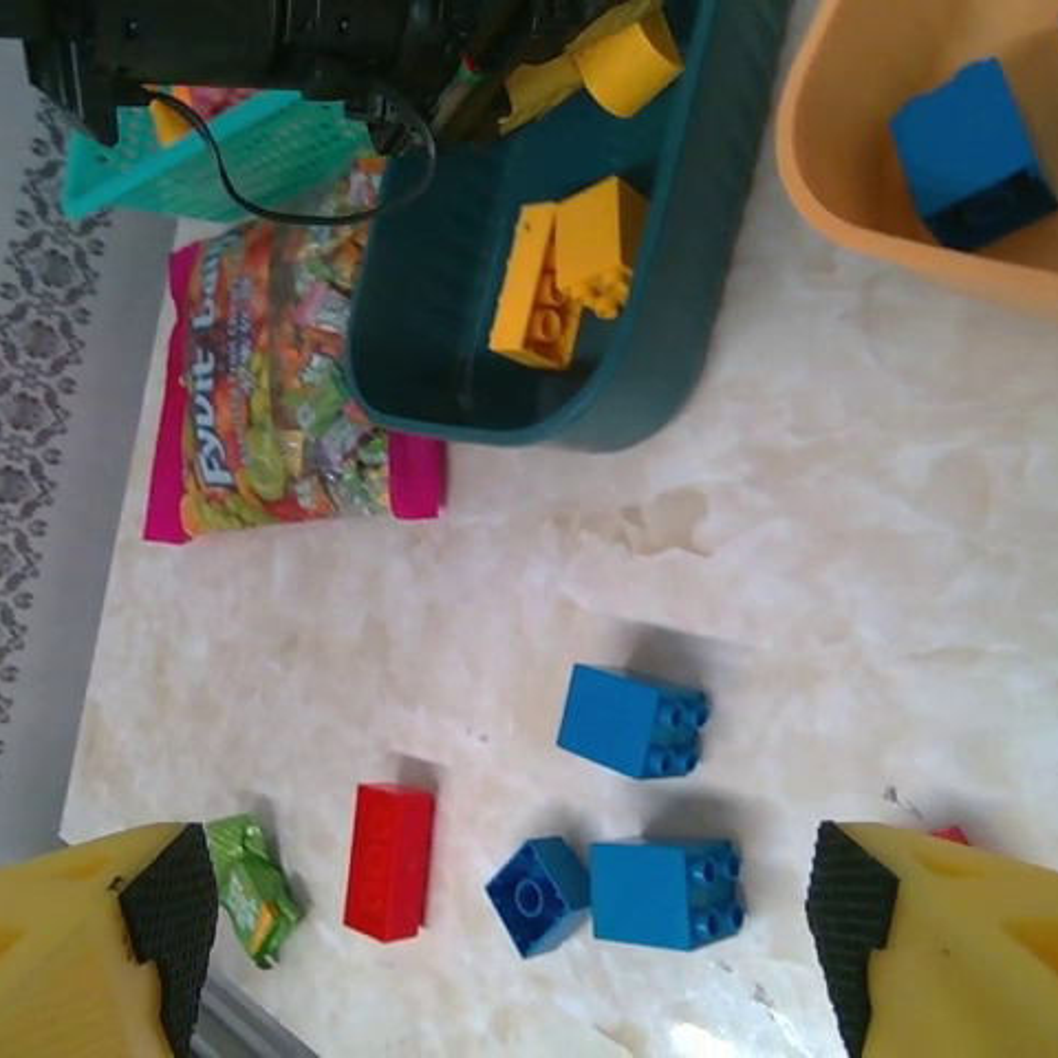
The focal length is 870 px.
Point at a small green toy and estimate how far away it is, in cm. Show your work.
Position in the image: (252, 889)
Endpoints: (220, 820), (279, 946)
Apparent span = √((279 - 220)² + (946 - 820)²) = 139 px
True span ≈ 7.5 cm
Distance = focal length × true span / apparent span = 870 × 7.5 / 139 = 46.9 cm
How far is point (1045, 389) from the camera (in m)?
0.255
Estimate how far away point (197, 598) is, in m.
0.583
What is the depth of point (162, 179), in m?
0.495
